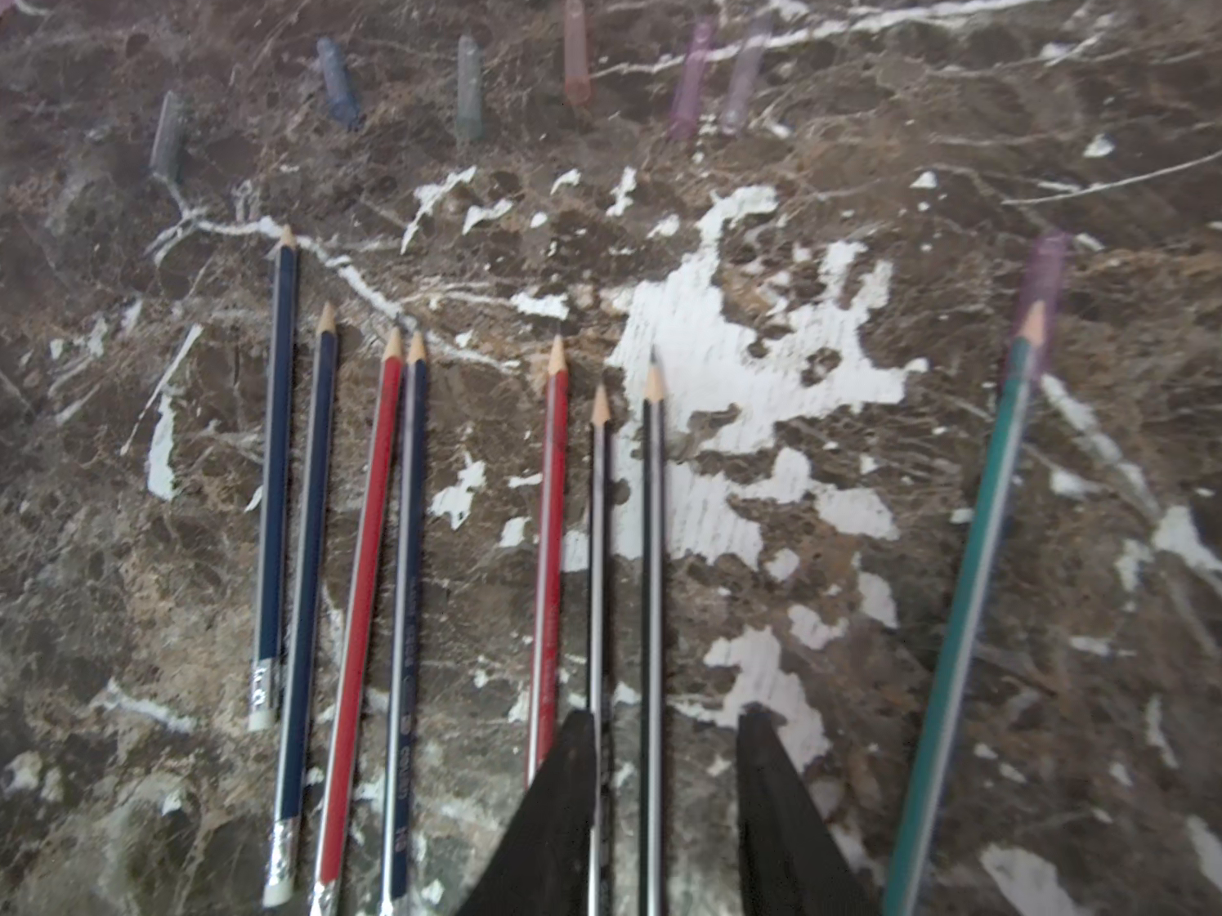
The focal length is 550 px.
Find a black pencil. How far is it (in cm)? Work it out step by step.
Position in the image: (281, 346)
Opposite edges: (261, 729), (289, 228)
Size in pixels = sqrt((289 - 261)**2 + (729 - 228)**2) = 502 px
Actual size ~ 17.7 cm
Depth = focal length * actual size / size in pixels = 550 * 17.7 / 502 = 19.4 cm
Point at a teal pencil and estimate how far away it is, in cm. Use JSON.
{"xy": [1039, 294], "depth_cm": 16.4}
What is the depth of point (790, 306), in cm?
18.0
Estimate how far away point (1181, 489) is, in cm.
14.4
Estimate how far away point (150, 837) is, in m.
0.172
